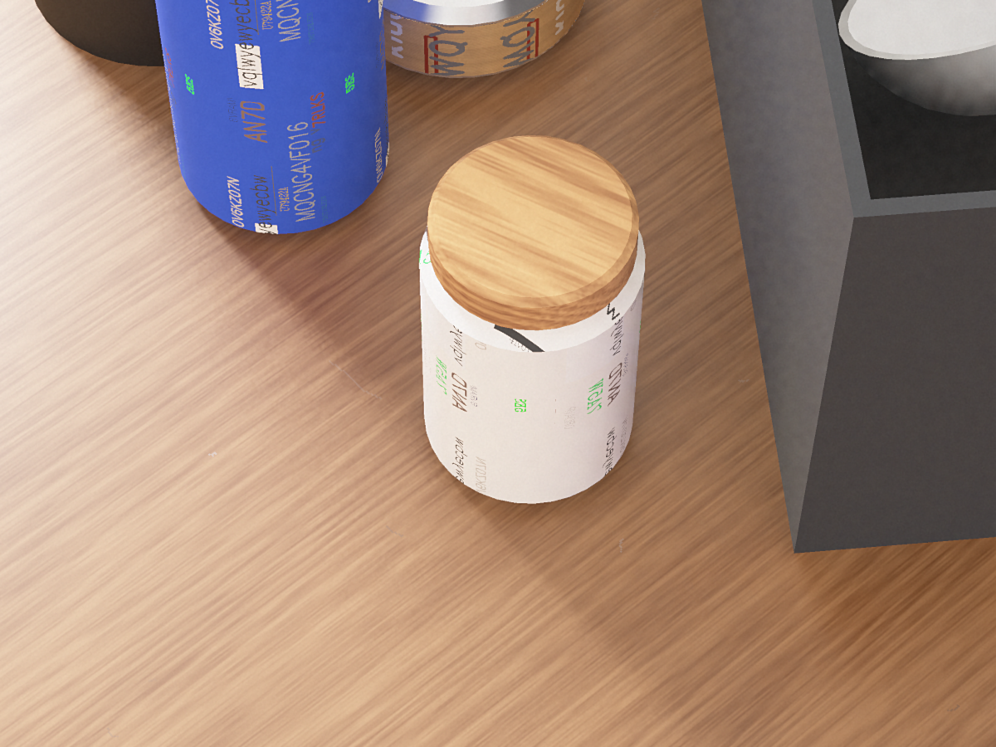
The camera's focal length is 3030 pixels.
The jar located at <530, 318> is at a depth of 0.812m.
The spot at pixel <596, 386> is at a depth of 0.847m.
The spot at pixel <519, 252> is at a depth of 0.815m.
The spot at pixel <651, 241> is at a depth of 0.949m.
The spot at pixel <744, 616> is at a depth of 0.878m.
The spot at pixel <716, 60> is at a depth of 0.975m.
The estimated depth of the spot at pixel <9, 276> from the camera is 0.941m.
